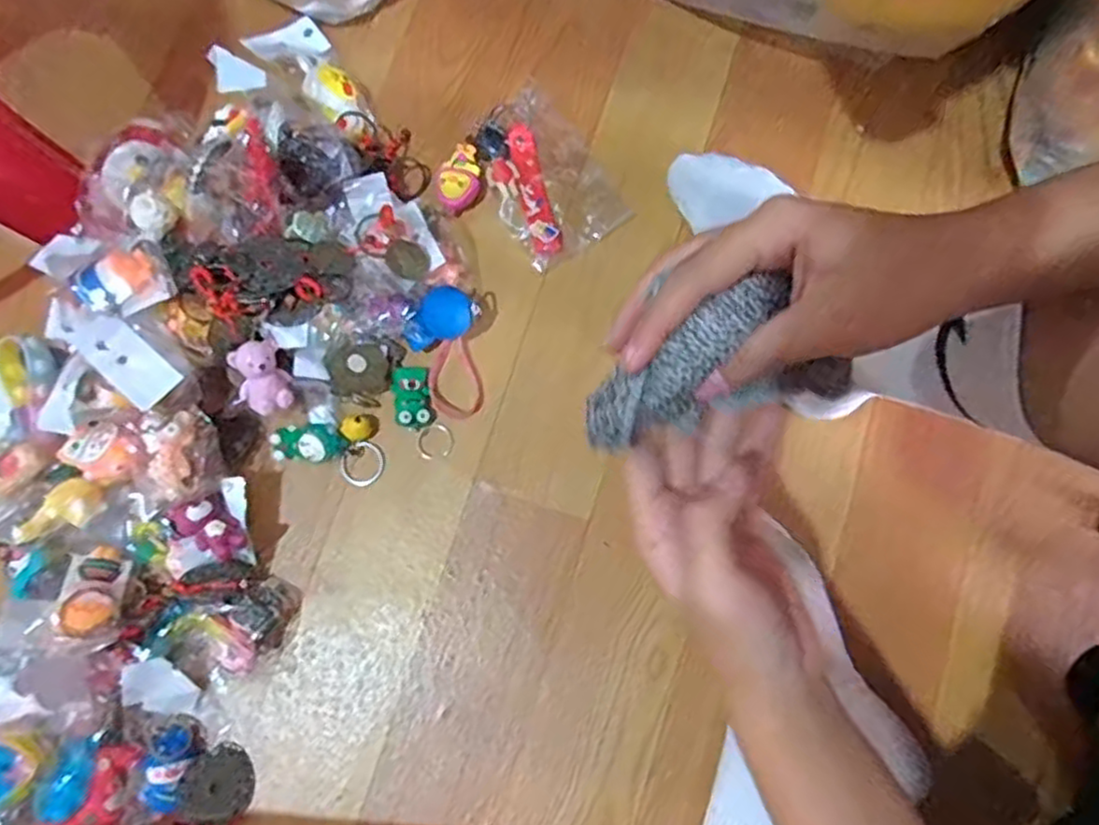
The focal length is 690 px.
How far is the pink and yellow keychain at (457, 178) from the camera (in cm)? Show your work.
Opposite edges: (460, 142), (460, 214)
Real span: about 5.2 cm
Span in pixels = 214 - 142 = 72 px
Depth = focal length * real span / span in pixels = 690 * 5.2 / 72 = 49.8 cm
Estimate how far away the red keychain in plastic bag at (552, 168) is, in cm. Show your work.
Opposite edges: (495, 107), (588, 246)
Real span: about 12.3 cm
Span in pixels = sqrt((588 - 495)^2 + (246 - 107)^2) = 167 px
Depth = focal length * real span / span in pixels = 690 * 12.3 / 167 = 50.8 cm
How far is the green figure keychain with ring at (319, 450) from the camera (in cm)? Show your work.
Opposite edges: (269, 447), (379, 427)
Real span: about 7.6 cm
Span in pixels = sqrt((379 - 269)^2 + (447 - 427)^2) = 112 px
Depth = focal length * real span / span in pixels = 690 * 7.6 / 112 = 46.8 cm
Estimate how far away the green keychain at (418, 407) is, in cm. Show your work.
Opposite edges: (398, 366), (432, 458)
Real span: about 6.8 cm
Span in pixels = sqrt((432 - 398)^2 + (458 - 366)^2) = 98 px
Depth = focal length * real span / span in pixels = 690 * 6.8 / 98 = 47.9 cm
